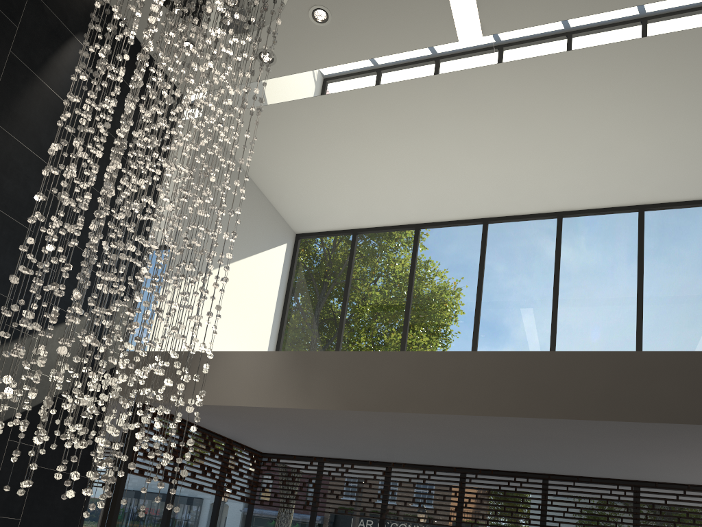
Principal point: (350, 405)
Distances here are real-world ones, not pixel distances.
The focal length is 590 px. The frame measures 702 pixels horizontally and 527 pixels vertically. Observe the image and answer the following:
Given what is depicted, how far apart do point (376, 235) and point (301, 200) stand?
109 cm

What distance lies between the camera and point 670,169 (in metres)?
6.06

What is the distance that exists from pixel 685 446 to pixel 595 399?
0.90 meters

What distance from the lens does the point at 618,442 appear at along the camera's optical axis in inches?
177

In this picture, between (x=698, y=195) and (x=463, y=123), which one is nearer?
(x=463, y=123)

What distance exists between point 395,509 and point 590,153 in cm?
423

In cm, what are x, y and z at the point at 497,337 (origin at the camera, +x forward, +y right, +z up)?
(685, 170, 78)

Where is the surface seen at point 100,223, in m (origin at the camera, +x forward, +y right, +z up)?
(3.52, -1.49, 1.08)

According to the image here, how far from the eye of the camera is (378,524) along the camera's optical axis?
22.1ft

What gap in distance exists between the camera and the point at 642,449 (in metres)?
4.60

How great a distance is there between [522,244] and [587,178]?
102cm

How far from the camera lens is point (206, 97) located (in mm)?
3805

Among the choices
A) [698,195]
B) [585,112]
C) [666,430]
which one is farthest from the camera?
[698,195]

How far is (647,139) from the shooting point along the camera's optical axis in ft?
18.7

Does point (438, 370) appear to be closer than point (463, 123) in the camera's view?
Yes

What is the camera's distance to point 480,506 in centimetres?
639

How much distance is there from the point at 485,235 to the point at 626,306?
1874mm

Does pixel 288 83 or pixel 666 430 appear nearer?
pixel 666 430

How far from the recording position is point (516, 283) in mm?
6957

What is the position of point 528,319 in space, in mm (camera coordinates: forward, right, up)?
(6781, 2033, 988)

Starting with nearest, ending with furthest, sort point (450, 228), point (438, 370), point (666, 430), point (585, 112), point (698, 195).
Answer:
point (666, 430)
point (438, 370)
point (585, 112)
point (698, 195)
point (450, 228)

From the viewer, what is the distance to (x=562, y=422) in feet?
13.6

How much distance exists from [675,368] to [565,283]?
121 inches
